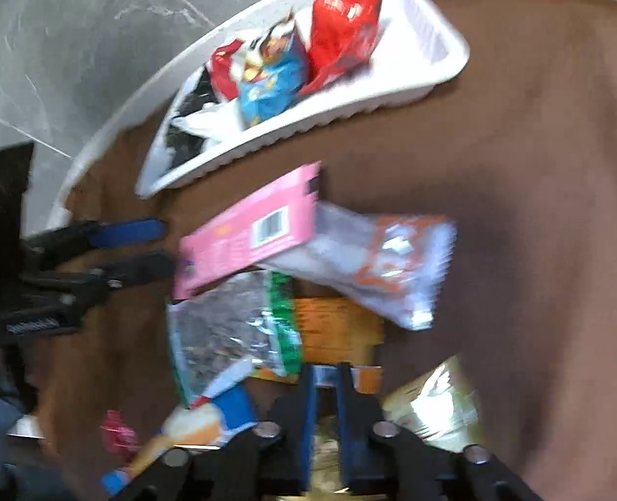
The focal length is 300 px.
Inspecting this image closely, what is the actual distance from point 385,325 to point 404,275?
0.106 ft

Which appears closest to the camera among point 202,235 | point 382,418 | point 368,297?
point 382,418

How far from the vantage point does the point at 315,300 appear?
0.438ft

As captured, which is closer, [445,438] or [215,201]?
[445,438]

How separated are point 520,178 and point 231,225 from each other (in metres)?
0.16

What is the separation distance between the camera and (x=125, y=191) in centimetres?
34.6

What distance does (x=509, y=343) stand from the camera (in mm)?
99

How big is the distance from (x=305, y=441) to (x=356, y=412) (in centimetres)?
2.0

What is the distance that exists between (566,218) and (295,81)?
0.573ft

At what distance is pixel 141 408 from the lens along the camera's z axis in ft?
0.63

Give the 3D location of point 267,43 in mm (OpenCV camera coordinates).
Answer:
(-26, -130, 152)

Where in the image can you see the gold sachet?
[439,407]

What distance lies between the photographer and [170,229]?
25.0 cm

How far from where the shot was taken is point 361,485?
55mm

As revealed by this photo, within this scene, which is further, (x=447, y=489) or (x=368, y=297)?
(x=368, y=297)

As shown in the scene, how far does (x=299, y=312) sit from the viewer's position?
134 mm

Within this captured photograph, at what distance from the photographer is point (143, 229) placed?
19.7cm

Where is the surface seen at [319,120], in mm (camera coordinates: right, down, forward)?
(6, -79, 169)
